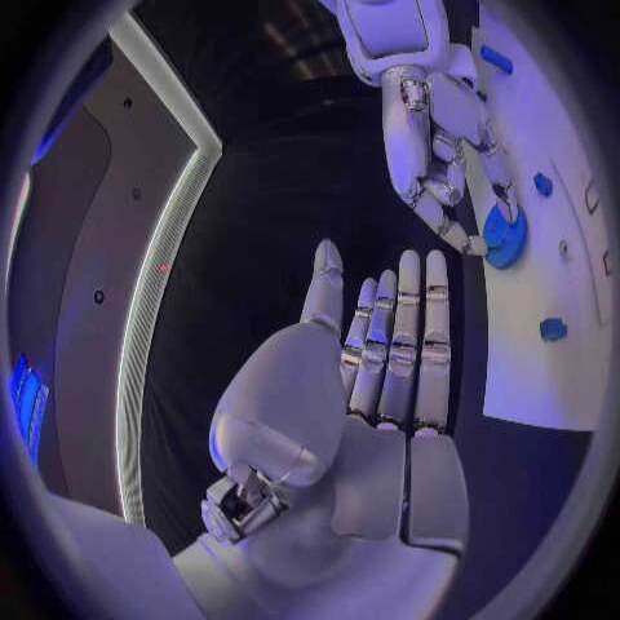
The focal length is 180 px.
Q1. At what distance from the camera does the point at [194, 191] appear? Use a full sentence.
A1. The point at [194, 191] is at a depth of 1.044 metres.

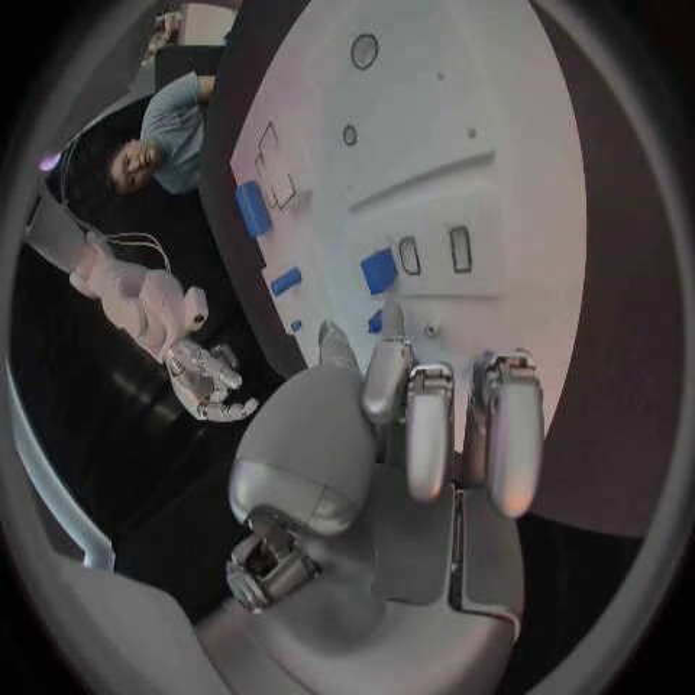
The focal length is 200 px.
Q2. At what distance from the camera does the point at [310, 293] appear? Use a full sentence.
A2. The point at [310, 293] is at a depth of 0.242 metres.

